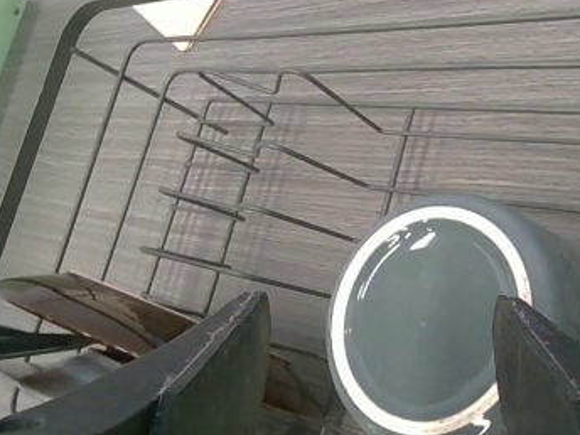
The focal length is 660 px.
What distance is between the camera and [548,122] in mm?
306

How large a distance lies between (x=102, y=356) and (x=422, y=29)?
24.5cm

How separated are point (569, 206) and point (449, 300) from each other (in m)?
0.125

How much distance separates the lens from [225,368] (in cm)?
11.3

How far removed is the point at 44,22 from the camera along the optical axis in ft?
2.356

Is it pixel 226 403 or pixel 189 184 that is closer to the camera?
pixel 226 403

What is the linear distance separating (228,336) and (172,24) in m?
0.473

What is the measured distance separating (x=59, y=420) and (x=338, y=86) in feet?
1.149

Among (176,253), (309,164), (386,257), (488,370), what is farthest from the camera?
(176,253)

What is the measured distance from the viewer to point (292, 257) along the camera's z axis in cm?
39.4

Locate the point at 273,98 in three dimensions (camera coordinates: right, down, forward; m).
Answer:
(-0.009, -0.078, 0.446)

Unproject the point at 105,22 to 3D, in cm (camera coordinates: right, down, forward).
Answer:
(-16.4, -17.6, 63.1)

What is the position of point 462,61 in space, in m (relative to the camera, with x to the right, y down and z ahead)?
(0.094, -0.085, 0.351)

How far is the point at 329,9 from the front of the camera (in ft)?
1.428

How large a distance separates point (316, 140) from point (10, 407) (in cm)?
33.4

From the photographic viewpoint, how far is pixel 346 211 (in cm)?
37.7

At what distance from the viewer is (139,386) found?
0.094m

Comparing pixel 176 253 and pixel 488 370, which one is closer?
pixel 488 370

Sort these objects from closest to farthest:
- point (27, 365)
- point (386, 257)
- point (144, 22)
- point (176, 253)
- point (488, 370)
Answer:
point (488, 370), point (386, 257), point (27, 365), point (176, 253), point (144, 22)

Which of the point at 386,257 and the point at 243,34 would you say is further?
the point at 243,34

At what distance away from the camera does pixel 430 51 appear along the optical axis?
14.50 inches

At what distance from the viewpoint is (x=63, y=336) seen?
0.259 metres

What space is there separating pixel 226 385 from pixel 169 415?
0.029 m
